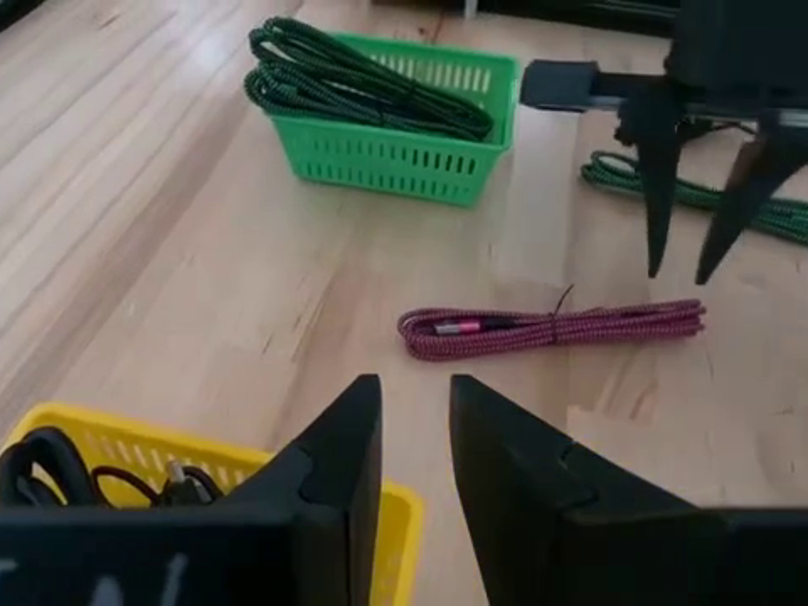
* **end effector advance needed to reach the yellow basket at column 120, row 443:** 3.1 in.
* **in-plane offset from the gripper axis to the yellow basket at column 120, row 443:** 4.1 in left, 2.5 in down.
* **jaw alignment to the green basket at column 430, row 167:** 1.0 in right, 0.9 in up.
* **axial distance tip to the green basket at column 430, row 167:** 10.0 in.
